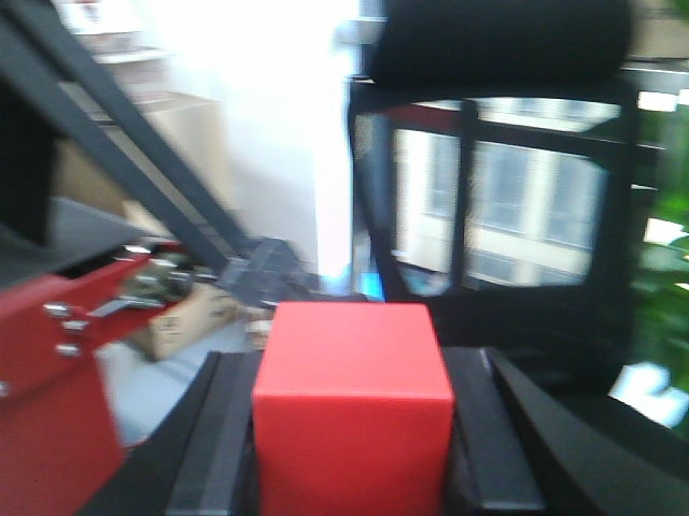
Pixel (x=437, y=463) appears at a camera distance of 8.6 centimeters.
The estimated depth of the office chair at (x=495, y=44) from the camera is 76.8 centimeters.
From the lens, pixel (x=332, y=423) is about 8.3 centimeters away.
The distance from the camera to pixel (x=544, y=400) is 9.2 centimeters.
